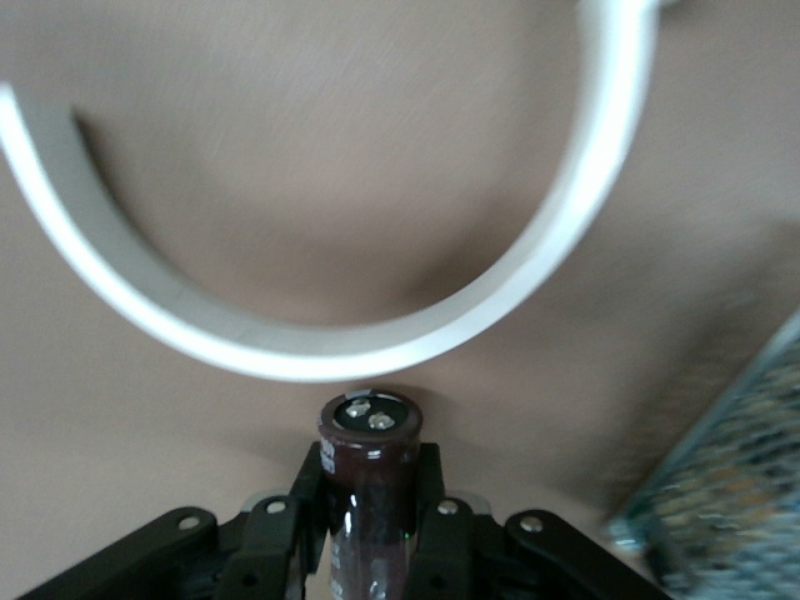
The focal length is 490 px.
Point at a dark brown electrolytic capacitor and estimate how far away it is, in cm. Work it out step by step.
Pixel: (370, 428)
Edges: (329, 495), (414, 495)
Size in pixels = 414 - 329 = 85 px
Actual size ≈ 2.4 cm
Distance = focal length × actual size / size in pixels = 490 × 2.4 / 85 = 13.8 cm
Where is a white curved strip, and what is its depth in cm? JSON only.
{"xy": [90, 231], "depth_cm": 12.8}
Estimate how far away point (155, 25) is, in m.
0.133
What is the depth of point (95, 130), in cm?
14.2
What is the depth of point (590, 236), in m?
0.142
